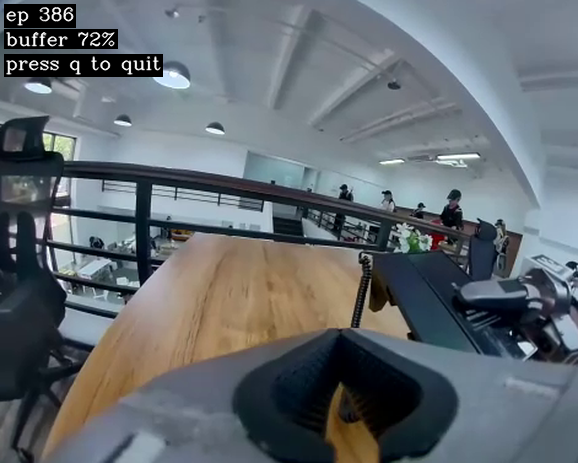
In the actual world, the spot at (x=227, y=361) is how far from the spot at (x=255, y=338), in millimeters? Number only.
298
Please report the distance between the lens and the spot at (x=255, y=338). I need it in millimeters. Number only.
327
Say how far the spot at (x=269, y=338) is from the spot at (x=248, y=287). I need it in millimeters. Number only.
195
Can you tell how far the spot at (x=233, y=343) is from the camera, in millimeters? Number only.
306
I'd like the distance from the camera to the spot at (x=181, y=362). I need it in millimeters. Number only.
240
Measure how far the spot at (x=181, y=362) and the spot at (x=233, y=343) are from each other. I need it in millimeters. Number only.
95
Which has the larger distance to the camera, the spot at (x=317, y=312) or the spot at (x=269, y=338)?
spot at (x=317, y=312)
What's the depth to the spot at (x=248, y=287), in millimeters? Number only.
507
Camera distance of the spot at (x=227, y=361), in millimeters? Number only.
70
